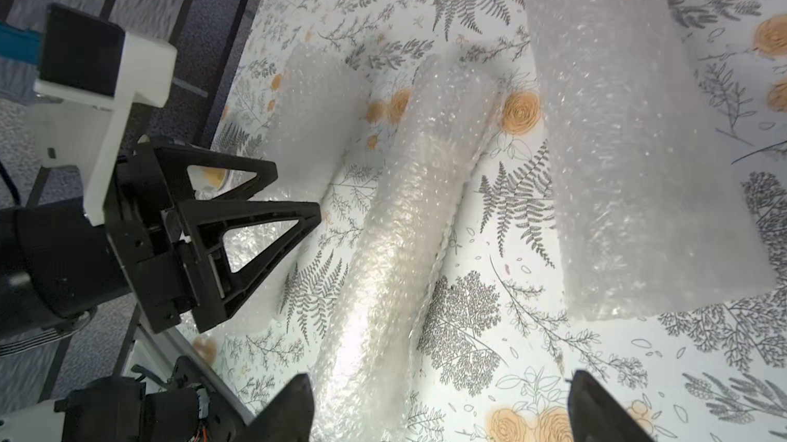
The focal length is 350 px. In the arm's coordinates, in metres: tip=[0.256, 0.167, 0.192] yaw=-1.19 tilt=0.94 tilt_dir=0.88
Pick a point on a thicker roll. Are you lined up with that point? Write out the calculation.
Thicker roll: at (624, 123)
Spot straight below the gripper: (584, 350)
Offset right in the image: about 0.050 m
Offset up in the image: about 0.107 m
Image right, in the arm's axes = (cos(yaw), sin(yaw)) = (cos(-1.19), sin(-1.19)) = (0.372, -0.928)
Image up, in the arm's axes = (-sin(yaw), cos(yaw)) = (0.928, 0.372)
Move = offset right * image right + offset up * image up = 0.050 * (0.372, -0.928) + 0.107 * (0.928, 0.372) = (0.118, -0.007) m
Target = tip + move = (0.256, 0.167) + (0.118, -0.007) = (0.374, 0.160) m
Distance to move = sqrt(0.118^2 + (-0.007)^2) = 0.118 m
Lined up (within 0.02 m)? 0.118 >= 0.02, so no
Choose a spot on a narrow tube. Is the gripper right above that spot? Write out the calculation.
Narrow tube: at (408, 214)
Spot straight below the gripper: (584, 350)
Offset right in the image: about -0.112 m
Offset up in the image: about 0.093 m
Image right, in the arm's axes = (cos(yaw), sin(yaw)) = (cos(-1.19), sin(-1.19)) = (0.372, -0.928)
Image up, in the arm's axes = (-sin(yaw), cos(yaw)) = (0.928, 0.372)
Move = offset right * image right + offset up * image up = -0.112 * (0.372, -0.928) + 0.093 * (0.928, 0.372) = (0.045, 0.139) m
Target = tip + move = (0.256, 0.167) + (0.045, 0.139) = (0.301, 0.306) m
Distance to move = sqrt(0.045^2 + 0.139^2) = 0.146 m
Lined up (within 0.02 m)? 0.146 >= 0.02, so no
